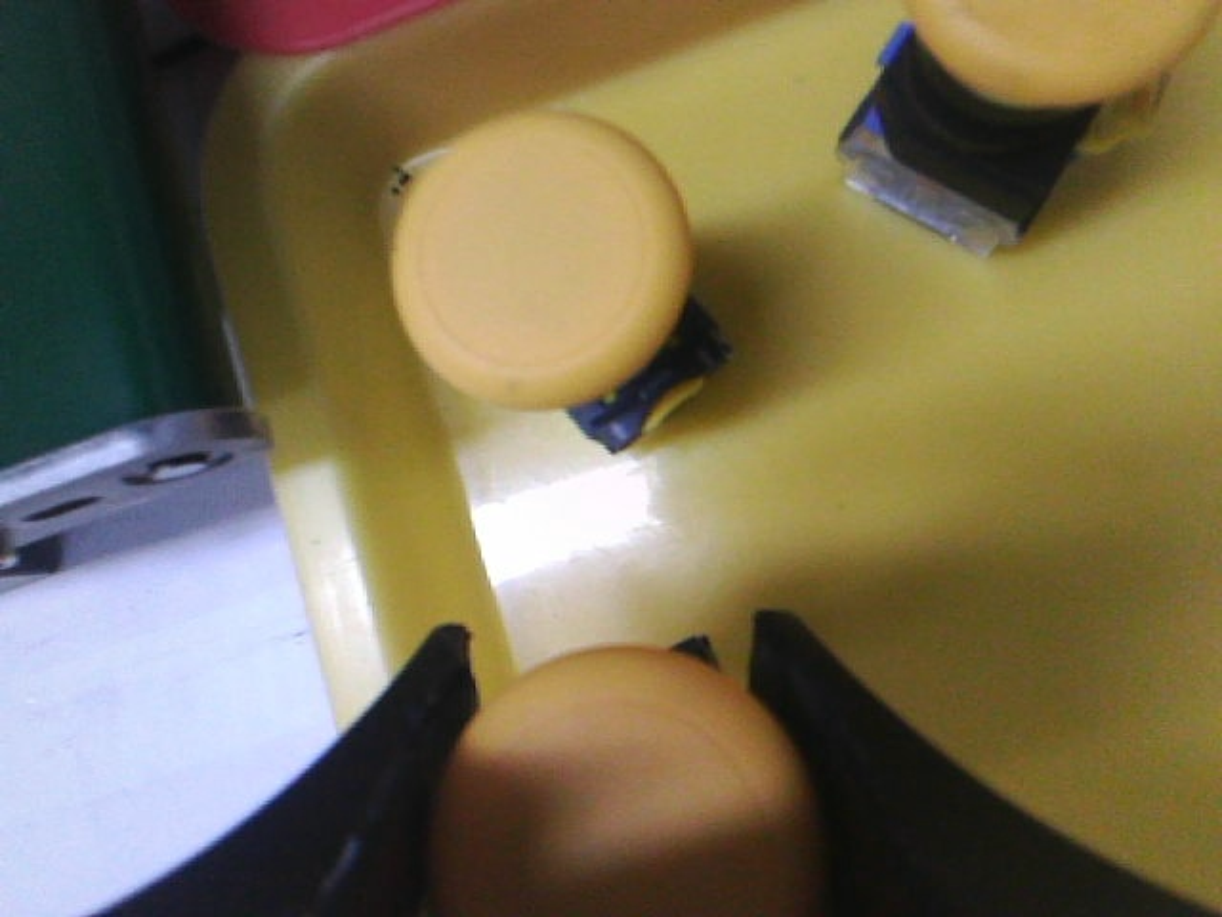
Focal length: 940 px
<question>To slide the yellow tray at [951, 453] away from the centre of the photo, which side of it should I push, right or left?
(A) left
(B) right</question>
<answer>(A)</answer>
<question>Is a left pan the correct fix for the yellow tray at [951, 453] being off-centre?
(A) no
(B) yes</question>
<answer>(A)</answer>
